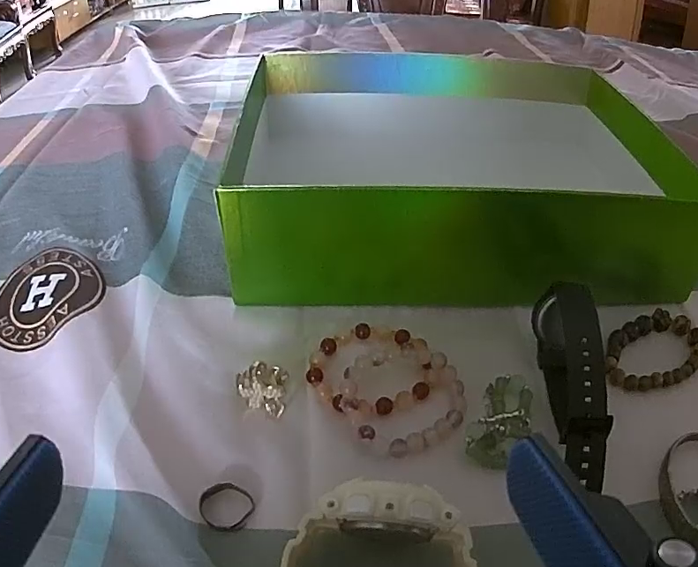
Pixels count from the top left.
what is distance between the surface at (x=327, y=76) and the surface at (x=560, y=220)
The straight-line distance between the surface at (x=327, y=76) and the surface at (x=560, y=220) is 23.1 cm.

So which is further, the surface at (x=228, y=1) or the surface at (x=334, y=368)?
Of the surface at (x=228, y=1) and the surface at (x=334, y=368), the one farther from the camera is the surface at (x=228, y=1).

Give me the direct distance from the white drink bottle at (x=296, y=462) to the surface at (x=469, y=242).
This image doesn't seem to have a white drink bottle in it.

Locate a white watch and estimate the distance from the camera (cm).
(x=384, y=563), 18.4 cm

